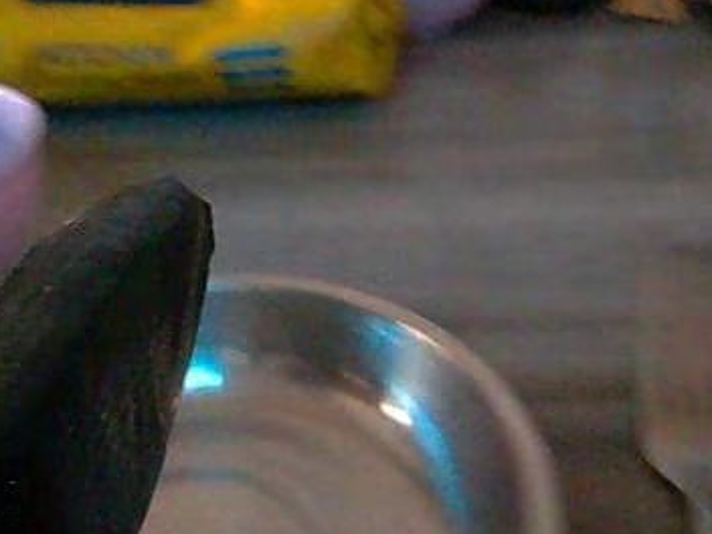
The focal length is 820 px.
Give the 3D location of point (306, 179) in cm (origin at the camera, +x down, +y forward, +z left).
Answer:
(-3.6, 33.2, 2.0)

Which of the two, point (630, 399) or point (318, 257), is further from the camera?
point (318, 257)

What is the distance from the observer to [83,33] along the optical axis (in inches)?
14.60

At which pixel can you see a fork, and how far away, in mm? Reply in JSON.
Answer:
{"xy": [690, 431], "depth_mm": 196}

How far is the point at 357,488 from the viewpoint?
18.2 cm

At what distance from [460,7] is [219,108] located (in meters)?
0.167

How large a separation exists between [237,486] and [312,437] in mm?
19

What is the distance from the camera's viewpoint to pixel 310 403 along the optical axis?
0.200m

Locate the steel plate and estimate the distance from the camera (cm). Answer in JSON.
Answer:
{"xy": [350, 484], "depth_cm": 18.3}

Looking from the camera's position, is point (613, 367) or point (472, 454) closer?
point (472, 454)

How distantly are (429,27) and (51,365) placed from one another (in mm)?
444

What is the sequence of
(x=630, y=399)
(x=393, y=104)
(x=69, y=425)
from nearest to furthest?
(x=69, y=425) < (x=630, y=399) < (x=393, y=104)

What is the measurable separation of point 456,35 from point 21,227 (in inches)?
12.88

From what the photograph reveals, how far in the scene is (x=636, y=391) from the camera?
0.210m

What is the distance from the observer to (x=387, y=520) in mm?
174

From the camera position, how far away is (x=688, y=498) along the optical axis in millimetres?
179

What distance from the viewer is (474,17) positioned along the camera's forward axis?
1.713 feet

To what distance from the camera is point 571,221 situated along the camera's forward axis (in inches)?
11.45

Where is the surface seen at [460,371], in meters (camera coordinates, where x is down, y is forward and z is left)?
(0.023, 0.182, -0.023)
